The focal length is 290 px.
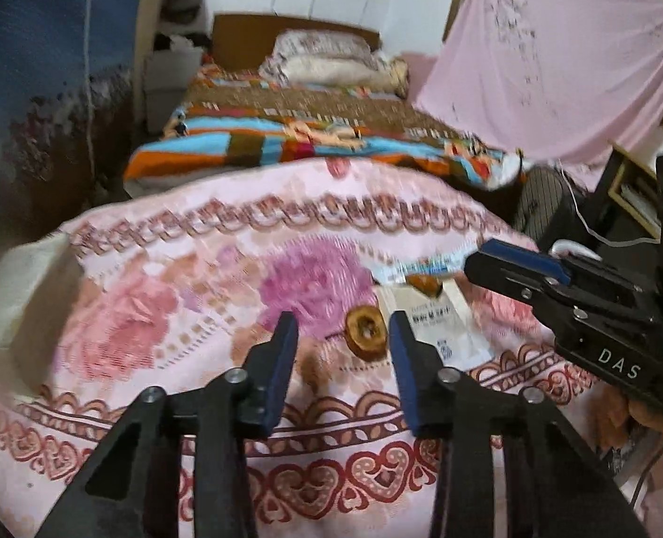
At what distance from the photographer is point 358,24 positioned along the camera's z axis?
6.102 ft

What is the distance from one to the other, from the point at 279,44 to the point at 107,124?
55.10 inches

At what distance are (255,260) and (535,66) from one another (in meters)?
1.570

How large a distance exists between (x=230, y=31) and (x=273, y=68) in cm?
61.2

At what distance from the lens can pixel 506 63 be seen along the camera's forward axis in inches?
39.93

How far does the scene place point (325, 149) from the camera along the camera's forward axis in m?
0.604

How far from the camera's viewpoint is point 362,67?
1675 millimetres

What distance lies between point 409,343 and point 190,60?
2.155 metres

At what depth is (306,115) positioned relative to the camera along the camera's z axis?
97.6 cm

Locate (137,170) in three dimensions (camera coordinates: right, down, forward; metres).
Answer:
(-0.350, -0.170, 0.411)

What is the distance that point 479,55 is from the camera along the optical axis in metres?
1.147

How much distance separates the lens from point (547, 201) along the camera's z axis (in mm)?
742

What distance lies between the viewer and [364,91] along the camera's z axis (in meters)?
1.701

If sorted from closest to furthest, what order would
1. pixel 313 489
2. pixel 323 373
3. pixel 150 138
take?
pixel 313 489, pixel 323 373, pixel 150 138

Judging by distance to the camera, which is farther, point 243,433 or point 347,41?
point 347,41

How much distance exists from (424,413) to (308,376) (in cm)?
7.4

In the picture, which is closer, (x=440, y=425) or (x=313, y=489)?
(x=440, y=425)

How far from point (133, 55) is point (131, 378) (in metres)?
1.860

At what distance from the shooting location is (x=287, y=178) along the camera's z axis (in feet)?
0.820

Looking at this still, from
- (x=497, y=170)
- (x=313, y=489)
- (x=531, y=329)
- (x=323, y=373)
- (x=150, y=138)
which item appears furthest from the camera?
(x=150, y=138)

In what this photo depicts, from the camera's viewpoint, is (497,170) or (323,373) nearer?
(323,373)

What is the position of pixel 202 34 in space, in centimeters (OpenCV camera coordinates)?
(-102.3, -177.1, 150.6)

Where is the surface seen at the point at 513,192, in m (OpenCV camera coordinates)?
(0.623, -0.253, 0.823)
